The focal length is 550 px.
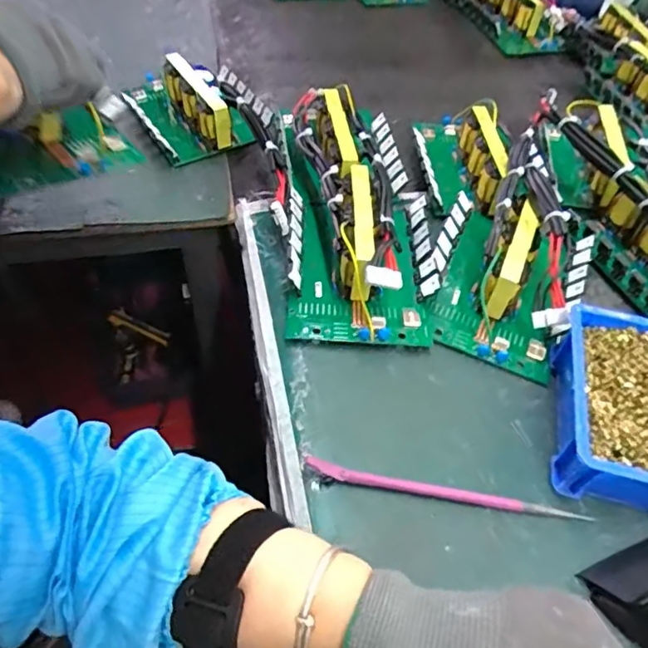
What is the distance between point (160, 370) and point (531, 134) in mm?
723

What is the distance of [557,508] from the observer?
387 millimetres

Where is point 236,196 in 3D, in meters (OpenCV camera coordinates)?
(-0.096, -0.139, 0.599)

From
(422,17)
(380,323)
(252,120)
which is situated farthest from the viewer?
(422,17)

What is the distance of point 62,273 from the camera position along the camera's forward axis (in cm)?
101.3

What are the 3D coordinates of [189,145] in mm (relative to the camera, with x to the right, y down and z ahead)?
(-156, -206, 635)

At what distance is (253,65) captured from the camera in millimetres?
779

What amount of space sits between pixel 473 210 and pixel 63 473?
464 mm

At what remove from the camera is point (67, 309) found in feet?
3.595

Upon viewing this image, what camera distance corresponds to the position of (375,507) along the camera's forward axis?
1.274ft

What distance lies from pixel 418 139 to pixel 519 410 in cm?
34.6

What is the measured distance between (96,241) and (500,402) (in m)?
0.425

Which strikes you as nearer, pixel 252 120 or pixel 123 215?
pixel 123 215

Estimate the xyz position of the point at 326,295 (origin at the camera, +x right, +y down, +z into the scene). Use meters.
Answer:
(0.002, -0.026, 0.500)

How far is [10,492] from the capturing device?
0.254 metres

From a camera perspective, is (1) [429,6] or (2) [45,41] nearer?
(2) [45,41]

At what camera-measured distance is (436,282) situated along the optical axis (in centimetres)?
48.5

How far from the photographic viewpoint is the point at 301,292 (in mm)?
492

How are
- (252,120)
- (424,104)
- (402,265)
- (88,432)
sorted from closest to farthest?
(88,432)
(402,265)
(252,120)
(424,104)

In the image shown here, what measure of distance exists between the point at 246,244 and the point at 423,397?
23.3 cm

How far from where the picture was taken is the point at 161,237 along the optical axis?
58.1 centimetres

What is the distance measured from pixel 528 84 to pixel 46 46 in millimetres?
691

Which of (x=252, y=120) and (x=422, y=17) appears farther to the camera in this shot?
(x=422, y=17)
